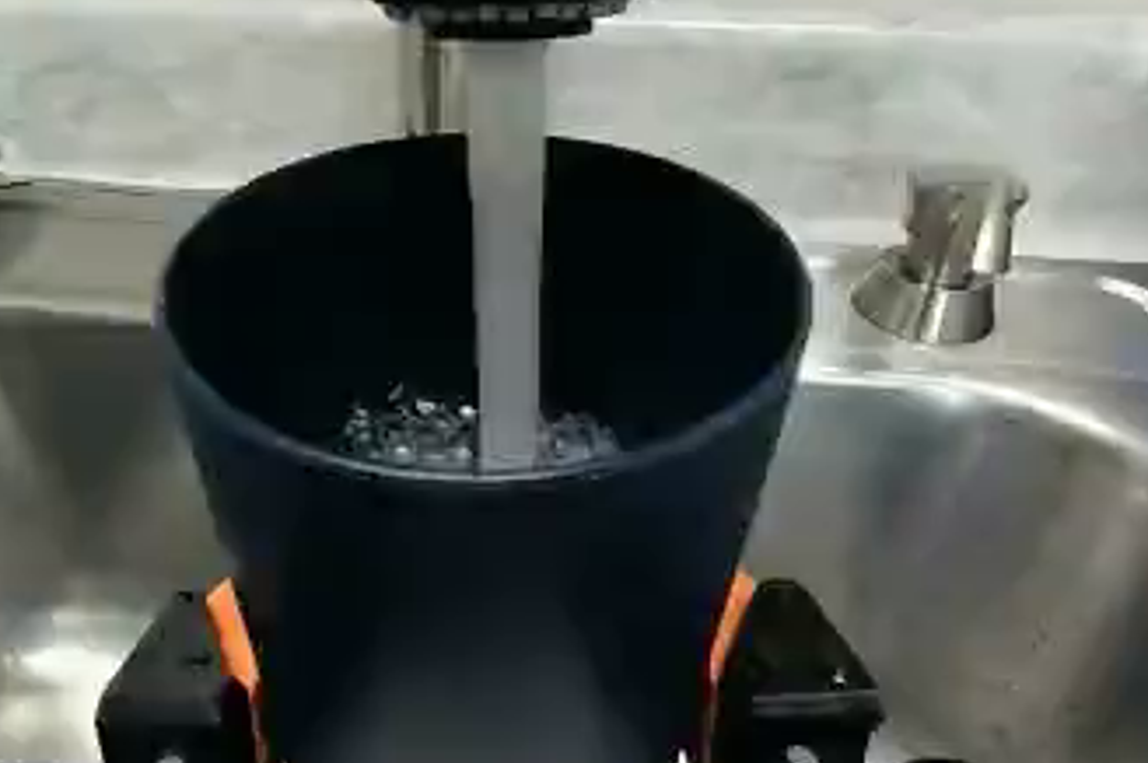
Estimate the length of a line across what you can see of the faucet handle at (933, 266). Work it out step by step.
True size ≈ 6.9 cm
Edges: (914, 342), (960, 166)
Size in pixels = √((960 − 914)² + (342 − 166)²) = 182 px
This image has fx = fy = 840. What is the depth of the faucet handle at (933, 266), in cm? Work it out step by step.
Distance from the camera = focal length × true size ÷ size in pixels = 840 × 6.9 ÷ 182 = 31.8 cm
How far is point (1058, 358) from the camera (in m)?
0.32
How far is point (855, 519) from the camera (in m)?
0.34
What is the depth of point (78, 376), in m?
0.38
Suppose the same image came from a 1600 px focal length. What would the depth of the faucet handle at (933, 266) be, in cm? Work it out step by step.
Distance from the camera = focal length × true size ÷ size in pixels = 1600 × 6.9 ÷ 182 = 60.7 cm
